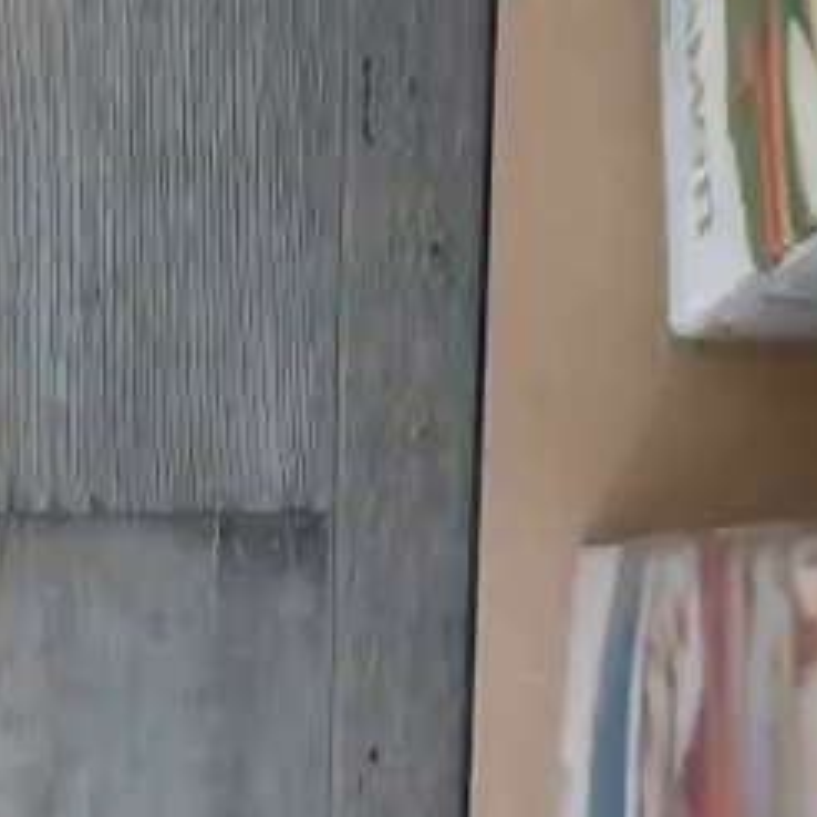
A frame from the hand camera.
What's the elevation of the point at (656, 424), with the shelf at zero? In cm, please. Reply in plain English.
Relative to the shelf, the height of the point at (656, 424) is 0.0 cm.
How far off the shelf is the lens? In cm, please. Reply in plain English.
The lens's height over the shelf is 32.2 cm.
